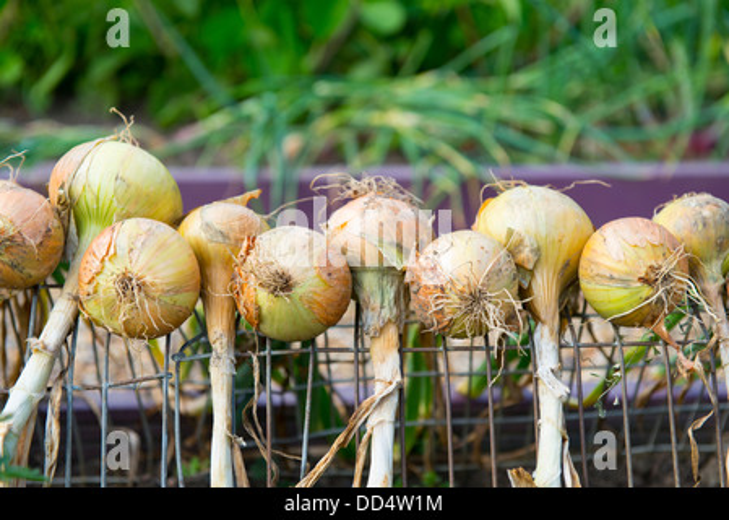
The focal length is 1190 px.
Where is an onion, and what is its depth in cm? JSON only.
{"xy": [380, 299], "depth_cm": 80.6}
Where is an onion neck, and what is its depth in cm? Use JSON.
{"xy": [383, 358], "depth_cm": 79.6}
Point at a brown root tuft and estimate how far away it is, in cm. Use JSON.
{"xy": [366, 187], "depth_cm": 84.1}
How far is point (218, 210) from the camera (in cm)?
81.6
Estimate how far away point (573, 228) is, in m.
0.80
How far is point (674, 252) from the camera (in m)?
0.78
